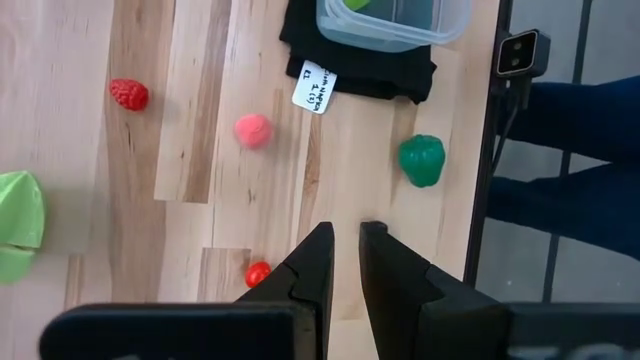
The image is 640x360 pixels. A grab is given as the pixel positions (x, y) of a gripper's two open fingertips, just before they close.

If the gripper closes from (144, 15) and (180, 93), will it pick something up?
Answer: No

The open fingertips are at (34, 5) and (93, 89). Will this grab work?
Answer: No

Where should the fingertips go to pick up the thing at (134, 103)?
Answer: [[114, 116], [146, 73]]

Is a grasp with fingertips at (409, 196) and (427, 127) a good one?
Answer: Yes

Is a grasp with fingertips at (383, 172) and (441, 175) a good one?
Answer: Yes

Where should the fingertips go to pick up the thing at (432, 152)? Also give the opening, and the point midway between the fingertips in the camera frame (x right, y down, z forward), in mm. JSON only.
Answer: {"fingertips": [[411, 125], [416, 196]], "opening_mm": 78, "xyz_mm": [100, -24, 355]}

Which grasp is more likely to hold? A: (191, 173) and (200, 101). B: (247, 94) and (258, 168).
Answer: B

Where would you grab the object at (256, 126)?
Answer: [[239, 106], [263, 156]]

